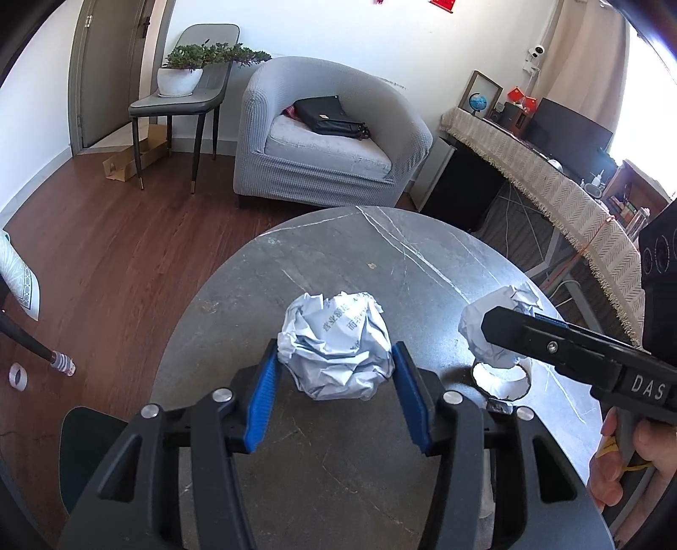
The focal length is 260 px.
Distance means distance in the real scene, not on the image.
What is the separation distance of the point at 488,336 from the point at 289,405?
10.8cm

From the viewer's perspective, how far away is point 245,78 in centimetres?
98.9

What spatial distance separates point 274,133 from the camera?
0.784 metres

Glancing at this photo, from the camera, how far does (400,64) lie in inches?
40.31

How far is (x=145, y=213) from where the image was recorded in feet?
2.820

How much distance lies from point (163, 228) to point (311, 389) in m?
1.026

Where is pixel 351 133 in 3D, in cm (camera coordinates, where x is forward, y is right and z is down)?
(96.9, 6.4, -61.6)

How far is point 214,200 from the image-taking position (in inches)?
40.74

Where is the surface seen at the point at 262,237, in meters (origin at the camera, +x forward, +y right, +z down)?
(0.202, -0.059, -0.035)

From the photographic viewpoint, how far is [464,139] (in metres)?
1.146

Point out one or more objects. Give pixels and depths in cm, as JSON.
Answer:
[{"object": "cardboard roll", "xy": [502, 377], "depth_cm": 16.9}, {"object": "grey desk", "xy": [381, 254], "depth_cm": 23.4}]

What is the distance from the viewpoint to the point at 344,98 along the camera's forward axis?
3.482 ft

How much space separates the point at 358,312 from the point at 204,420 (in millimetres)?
75

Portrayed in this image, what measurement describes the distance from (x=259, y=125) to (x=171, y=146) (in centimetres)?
88.8

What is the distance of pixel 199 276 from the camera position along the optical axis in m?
0.763

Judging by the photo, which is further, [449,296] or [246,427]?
[449,296]

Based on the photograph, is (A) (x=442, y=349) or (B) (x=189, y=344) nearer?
(B) (x=189, y=344)

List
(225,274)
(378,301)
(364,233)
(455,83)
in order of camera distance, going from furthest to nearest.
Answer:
(455,83) > (364,233) > (378,301) > (225,274)
